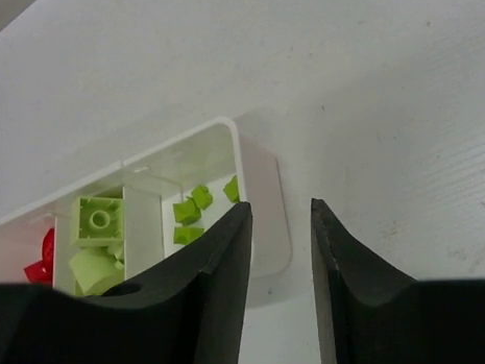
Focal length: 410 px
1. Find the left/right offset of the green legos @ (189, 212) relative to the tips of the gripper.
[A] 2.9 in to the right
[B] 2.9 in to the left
B
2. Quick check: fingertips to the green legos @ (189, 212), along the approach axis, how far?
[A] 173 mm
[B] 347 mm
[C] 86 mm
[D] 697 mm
C
